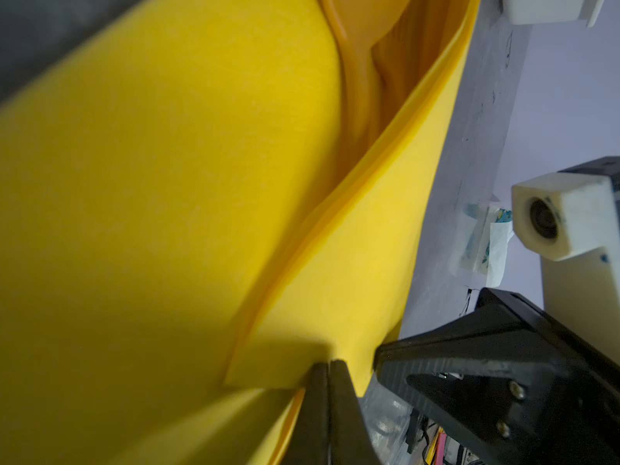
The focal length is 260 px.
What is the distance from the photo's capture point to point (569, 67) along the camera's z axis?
459mm

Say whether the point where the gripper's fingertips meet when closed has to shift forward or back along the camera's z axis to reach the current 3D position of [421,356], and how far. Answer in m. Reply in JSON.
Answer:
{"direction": "forward", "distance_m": 0.035}

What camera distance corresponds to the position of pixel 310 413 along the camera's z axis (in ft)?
0.24

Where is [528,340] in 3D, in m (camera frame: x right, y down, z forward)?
(0.105, 0.048, 0.120)

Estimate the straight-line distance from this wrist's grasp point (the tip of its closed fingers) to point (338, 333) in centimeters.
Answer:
1.6

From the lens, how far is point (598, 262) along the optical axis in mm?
102

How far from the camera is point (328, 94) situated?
0.212 ft

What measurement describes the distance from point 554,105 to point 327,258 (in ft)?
2.17

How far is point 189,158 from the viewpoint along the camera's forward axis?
0.160 ft

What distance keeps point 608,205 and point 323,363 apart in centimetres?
12.4

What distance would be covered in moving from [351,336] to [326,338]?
16 mm

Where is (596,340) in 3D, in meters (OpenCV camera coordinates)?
(0.135, 0.048, 0.116)

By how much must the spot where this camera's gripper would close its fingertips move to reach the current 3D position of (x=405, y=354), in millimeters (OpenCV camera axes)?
(45, 9, 38)

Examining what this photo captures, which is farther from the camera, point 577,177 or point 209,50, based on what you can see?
point 577,177

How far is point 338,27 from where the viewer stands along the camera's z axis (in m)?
0.06

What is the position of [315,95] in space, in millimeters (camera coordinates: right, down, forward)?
(2, -30, 62)

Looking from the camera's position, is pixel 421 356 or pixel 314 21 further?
pixel 421 356

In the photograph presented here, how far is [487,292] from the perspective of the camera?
0.17m

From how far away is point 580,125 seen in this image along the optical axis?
1.512 feet

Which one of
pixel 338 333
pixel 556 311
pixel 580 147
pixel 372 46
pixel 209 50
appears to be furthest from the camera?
pixel 580 147

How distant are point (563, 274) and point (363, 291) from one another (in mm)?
110

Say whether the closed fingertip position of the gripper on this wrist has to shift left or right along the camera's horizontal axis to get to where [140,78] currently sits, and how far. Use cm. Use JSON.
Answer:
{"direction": "left", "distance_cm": 3.1}

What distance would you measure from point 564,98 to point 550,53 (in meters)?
0.09

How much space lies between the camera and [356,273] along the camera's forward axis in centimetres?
9.2

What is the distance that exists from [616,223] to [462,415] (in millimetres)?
108

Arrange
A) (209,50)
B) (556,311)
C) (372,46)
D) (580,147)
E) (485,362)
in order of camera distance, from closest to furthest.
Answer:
(209,50) → (372,46) → (485,362) → (556,311) → (580,147)

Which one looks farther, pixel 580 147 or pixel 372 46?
pixel 580 147
